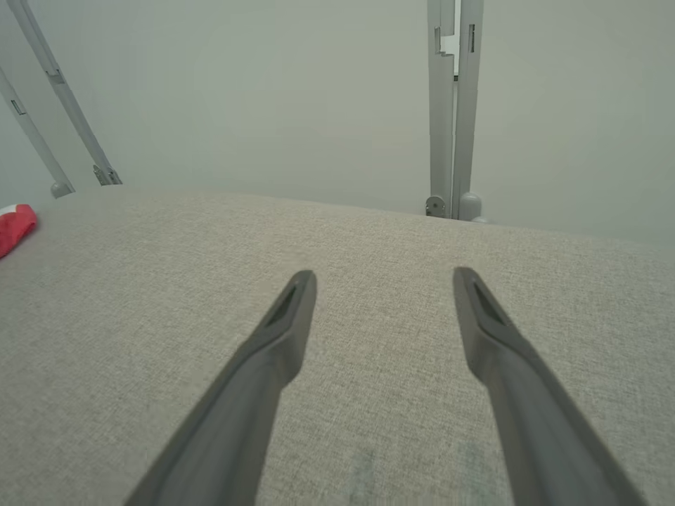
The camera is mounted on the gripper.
**Which is nearer to us in this shot, pixel (x=60, y=107) or pixel (x=116, y=355)?**
pixel (x=116, y=355)

**what's the gap in depth from pixel (x=299, y=308) to pixel (x=424, y=191)
In cm, please.**
54.7 centimeters

**At what distance from the camera does pixel (x=636, y=139) appear (cm)?**
43.9 centimeters

**Can you measure pixel (x=116, y=355) to pixel (x=424, y=191) (cm)?**
53.9 centimeters

**What's the 3D distance pixel (x=636, y=139) to pixel (x=426, y=457) (cm)?**
54.0 centimeters

